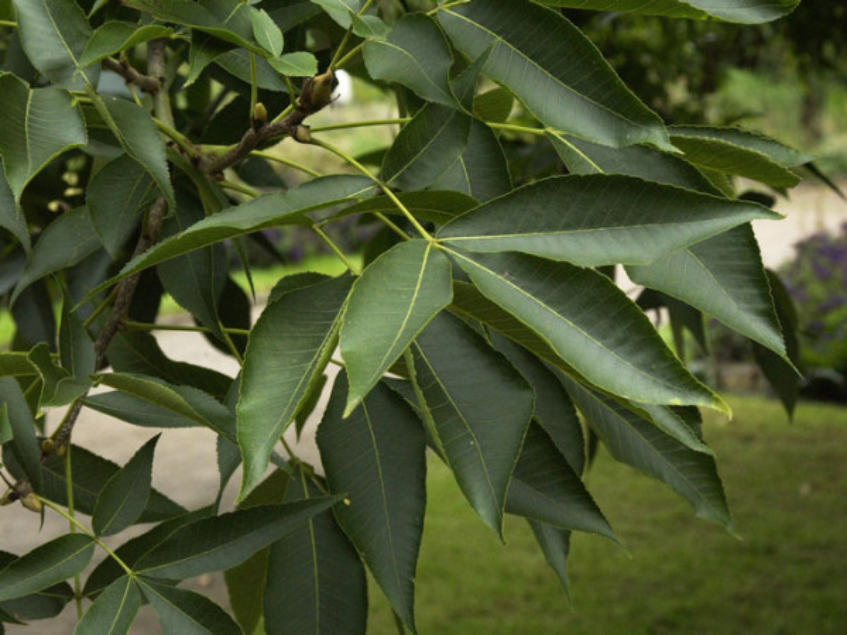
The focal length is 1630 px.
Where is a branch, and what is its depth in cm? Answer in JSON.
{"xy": [277, 129], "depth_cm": 70.7}
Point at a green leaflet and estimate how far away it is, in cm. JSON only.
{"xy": [596, 219], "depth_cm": 63.1}
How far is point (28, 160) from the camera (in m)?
0.63
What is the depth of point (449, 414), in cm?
65.2
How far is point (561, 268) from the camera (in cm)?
61.9
